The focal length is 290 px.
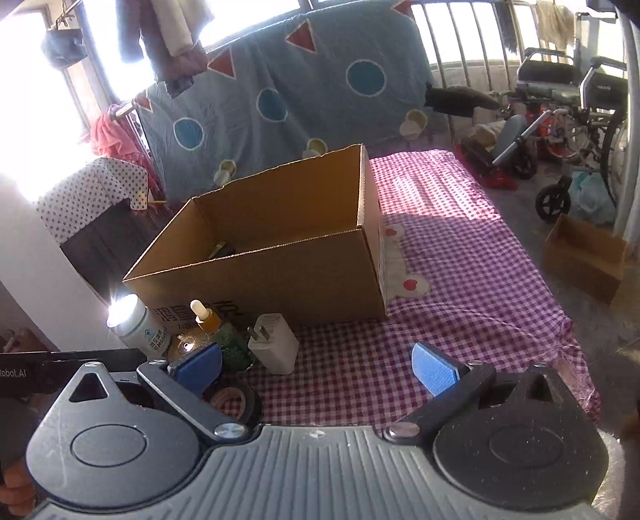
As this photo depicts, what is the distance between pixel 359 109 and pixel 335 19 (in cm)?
50.1

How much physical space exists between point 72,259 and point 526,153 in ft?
6.457

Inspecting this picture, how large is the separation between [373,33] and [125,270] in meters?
1.598

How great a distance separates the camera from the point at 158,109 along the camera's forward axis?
136.3 centimetres

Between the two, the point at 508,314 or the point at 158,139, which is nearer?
the point at 508,314

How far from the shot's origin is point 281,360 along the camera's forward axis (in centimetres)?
25.7

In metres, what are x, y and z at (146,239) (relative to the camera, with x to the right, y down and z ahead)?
(-0.833, -0.162, 1.286)

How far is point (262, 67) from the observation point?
4.035 feet

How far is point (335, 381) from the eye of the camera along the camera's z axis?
0.813 ft

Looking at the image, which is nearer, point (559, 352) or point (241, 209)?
point (559, 352)

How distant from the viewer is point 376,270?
0.247 metres

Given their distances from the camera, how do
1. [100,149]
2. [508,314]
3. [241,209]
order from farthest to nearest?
1. [100,149]
2. [241,209]
3. [508,314]

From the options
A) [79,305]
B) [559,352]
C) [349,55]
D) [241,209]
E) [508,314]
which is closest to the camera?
[559,352]

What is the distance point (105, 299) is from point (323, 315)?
1135 millimetres

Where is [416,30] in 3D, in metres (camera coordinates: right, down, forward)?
(0.482, -1.180, 1.039)

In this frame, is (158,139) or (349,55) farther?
(158,139)

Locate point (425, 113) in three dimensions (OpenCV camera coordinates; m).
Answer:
(0.560, -0.824, 1.320)

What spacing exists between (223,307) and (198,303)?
0.199ft

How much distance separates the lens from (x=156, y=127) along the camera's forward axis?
1.429 meters

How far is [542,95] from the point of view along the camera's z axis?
0.734m

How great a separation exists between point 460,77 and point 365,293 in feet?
5.186

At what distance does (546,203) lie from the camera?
0.845 m

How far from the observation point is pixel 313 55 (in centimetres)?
118.3
